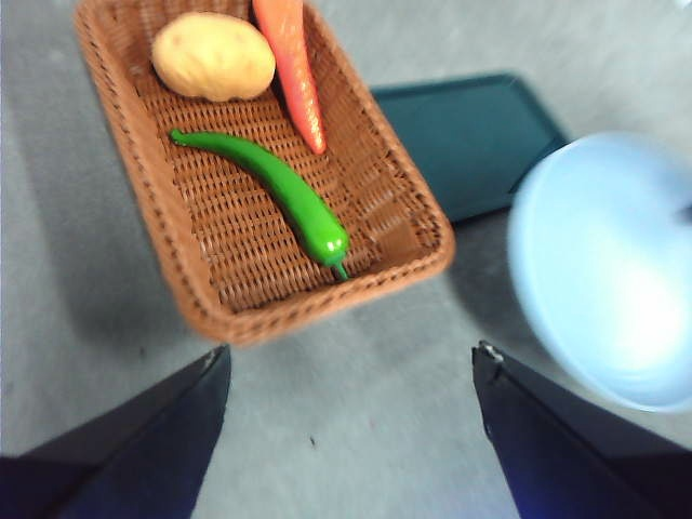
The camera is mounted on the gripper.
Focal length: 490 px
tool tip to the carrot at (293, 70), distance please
321 millimetres

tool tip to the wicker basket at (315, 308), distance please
164 millimetres

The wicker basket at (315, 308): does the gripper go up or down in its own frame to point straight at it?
down

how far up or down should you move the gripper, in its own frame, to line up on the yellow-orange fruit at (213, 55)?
up 86 millimetres

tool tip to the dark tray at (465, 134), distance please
405 millimetres

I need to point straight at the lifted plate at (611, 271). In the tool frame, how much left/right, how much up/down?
right 213 millimetres, then down 80 millimetres

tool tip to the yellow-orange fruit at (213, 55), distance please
306 millimetres

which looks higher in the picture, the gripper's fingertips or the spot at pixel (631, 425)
the gripper's fingertips

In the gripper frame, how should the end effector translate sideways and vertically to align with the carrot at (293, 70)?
left 49 millimetres, then up 76 millimetres

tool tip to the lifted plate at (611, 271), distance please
348 millimetres

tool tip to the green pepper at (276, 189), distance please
244 millimetres

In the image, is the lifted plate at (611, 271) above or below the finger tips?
above

